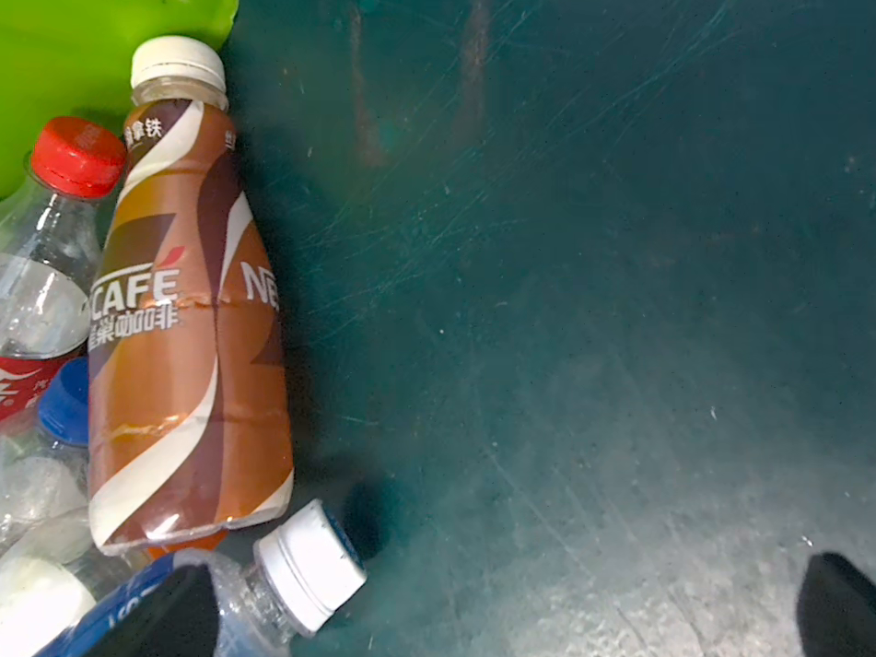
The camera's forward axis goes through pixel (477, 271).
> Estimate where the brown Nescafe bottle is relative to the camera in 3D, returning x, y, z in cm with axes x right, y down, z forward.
-8.5, 5.9, 17.7
